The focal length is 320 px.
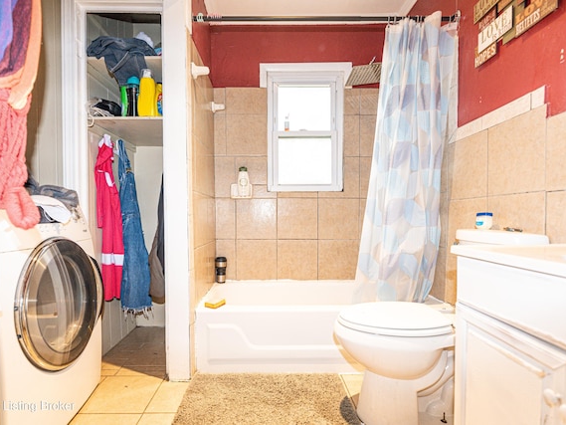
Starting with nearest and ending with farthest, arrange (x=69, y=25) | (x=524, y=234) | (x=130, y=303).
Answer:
(x=524, y=234)
(x=69, y=25)
(x=130, y=303)

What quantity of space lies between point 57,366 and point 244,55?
7.69ft

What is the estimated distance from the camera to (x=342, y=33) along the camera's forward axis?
8.37ft

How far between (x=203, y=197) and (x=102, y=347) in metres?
1.19

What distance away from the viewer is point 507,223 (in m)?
1.39

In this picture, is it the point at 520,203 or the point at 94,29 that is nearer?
the point at 520,203

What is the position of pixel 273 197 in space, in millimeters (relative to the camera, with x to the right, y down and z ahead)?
(-80, -118, 2554)

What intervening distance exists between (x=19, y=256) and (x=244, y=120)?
1788mm

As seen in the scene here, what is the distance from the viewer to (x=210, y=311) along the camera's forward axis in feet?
6.00

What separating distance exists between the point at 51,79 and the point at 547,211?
2.40 meters

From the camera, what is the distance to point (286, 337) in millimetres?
1841

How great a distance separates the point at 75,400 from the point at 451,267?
1980mm

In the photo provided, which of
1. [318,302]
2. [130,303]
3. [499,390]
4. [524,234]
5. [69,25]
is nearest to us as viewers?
[499,390]

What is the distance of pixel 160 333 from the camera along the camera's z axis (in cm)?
249

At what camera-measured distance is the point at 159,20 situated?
2.40 m

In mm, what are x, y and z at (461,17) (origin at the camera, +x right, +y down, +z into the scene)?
(971, -1063, 1763)

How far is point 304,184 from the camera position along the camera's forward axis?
2583 mm

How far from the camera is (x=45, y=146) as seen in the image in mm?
1720

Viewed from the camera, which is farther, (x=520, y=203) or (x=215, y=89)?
(x=215, y=89)

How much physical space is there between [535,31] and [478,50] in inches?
14.2

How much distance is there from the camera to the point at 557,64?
1.16 m

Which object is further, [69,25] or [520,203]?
[69,25]

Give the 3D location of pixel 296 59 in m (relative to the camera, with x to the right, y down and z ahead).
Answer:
(0.11, -1.22, 2.57)
